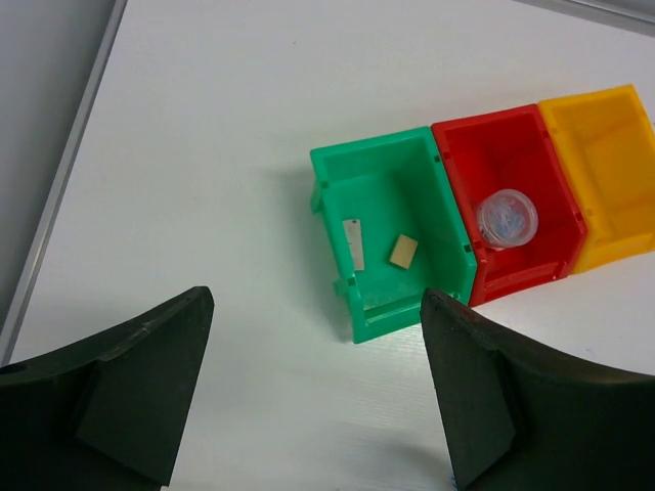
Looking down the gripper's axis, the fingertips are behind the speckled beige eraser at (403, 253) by 176 mm.
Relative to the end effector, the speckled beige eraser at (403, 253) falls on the right.
